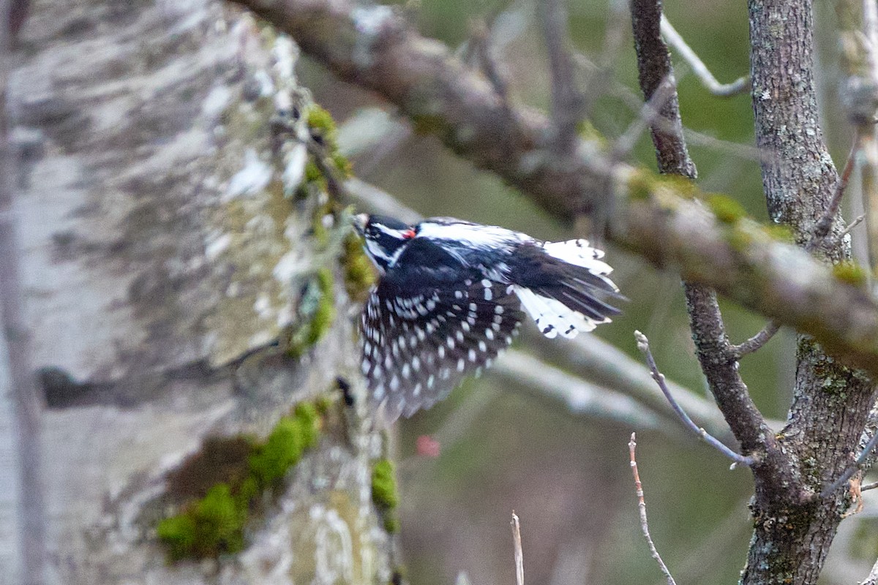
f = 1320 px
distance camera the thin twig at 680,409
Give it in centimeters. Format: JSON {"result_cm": 63.9}
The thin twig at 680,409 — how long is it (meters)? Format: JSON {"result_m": 0.086}
